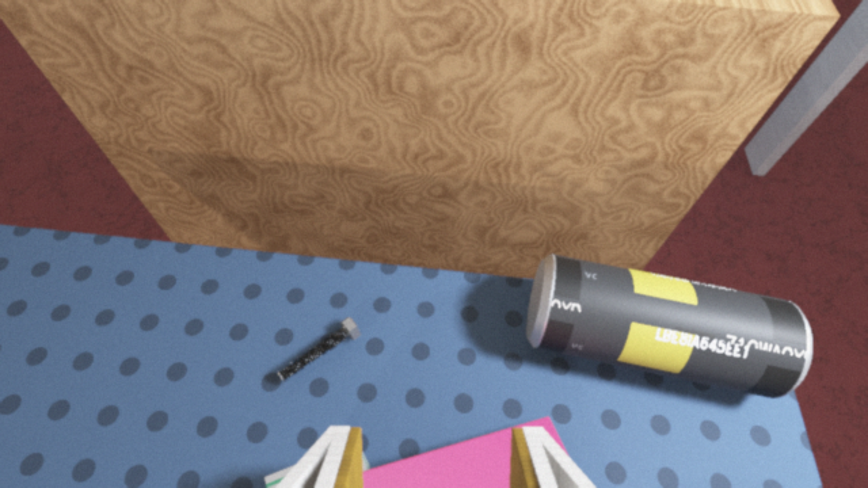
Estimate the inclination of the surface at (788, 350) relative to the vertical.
about 62°
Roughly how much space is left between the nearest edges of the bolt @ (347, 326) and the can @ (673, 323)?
about 9.5 centimetres
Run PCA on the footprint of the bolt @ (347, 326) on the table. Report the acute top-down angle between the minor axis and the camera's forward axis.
about 39°
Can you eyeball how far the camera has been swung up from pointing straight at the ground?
about 33°
